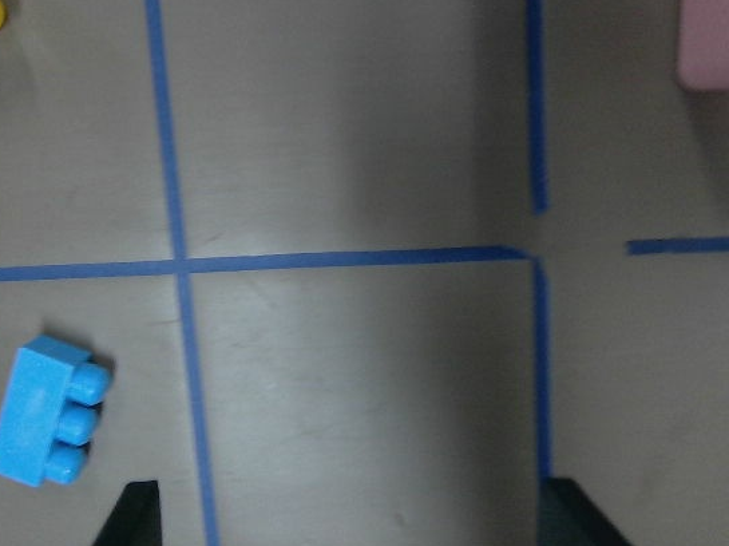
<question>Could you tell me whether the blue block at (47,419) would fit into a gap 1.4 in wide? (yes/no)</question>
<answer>No.</answer>
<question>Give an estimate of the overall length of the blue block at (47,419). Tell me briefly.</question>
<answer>My estimate is 3.9 in.</answer>
